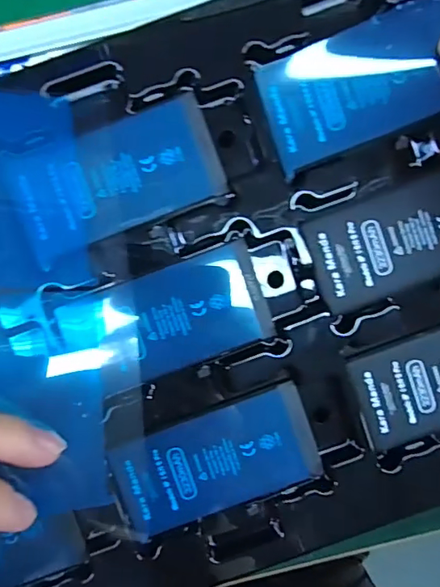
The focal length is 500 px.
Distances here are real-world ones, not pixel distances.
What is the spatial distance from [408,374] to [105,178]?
15.4 centimetres

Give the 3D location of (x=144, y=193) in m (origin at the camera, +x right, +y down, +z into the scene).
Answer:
(-0.033, -0.041, 0.208)

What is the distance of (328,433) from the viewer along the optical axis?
231 mm

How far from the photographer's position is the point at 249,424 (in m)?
0.22

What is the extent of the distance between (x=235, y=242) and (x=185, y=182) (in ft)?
0.11

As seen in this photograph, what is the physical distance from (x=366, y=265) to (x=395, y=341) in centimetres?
3.5

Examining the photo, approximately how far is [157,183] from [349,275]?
0.09 m

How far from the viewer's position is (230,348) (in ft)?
0.70

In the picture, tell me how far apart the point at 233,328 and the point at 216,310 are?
11 mm

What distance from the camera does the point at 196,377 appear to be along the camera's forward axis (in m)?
0.21

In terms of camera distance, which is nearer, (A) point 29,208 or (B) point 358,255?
(A) point 29,208

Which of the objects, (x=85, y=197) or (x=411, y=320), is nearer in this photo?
(x=85, y=197)

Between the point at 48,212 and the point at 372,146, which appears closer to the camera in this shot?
the point at 48,212

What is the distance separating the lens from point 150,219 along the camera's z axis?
209 millimetres

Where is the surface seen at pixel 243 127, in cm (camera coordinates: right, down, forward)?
(0.8, -6.8, 21.7)

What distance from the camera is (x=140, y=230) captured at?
8.24 inches

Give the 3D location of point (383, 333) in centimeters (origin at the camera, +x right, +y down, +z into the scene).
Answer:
(6.6, 1.8, 22.3)

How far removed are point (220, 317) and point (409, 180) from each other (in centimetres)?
9.8

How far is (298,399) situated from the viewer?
221mm

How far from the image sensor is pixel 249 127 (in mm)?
217

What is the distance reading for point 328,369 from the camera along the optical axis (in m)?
0.22
